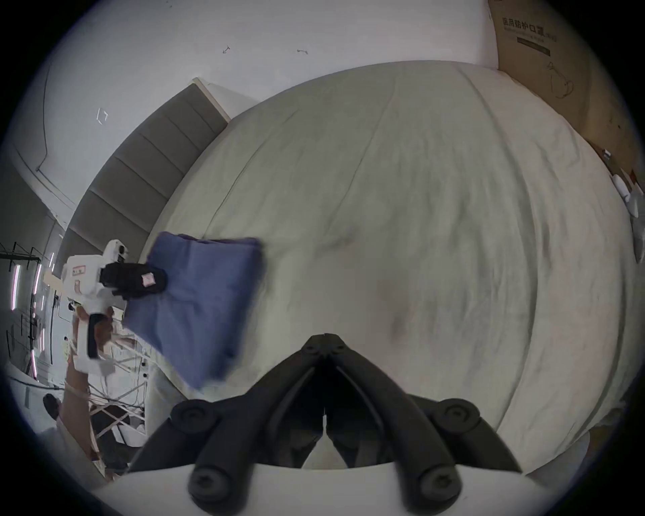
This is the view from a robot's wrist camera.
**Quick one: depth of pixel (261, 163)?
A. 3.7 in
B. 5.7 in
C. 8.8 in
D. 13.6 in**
D

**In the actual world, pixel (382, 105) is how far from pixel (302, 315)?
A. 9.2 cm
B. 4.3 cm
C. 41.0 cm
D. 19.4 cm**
C

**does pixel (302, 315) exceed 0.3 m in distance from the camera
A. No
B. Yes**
A

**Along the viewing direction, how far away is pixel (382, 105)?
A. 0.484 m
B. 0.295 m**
B

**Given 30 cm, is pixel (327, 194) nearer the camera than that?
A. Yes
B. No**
A

